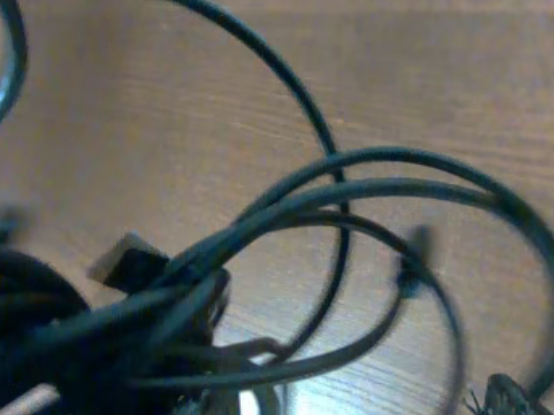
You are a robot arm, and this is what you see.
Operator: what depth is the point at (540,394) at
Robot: About 26.4 cm
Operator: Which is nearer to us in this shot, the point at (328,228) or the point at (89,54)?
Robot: The point at (328,228)
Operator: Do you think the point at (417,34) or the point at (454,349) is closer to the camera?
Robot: The point at (454,349)
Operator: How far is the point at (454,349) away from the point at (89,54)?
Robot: About 53.8 cm
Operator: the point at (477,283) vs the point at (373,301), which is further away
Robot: The point at (373,301)
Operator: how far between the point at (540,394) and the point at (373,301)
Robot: About 11.7 cm
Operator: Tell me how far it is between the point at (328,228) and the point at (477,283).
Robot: About 11.7 cm
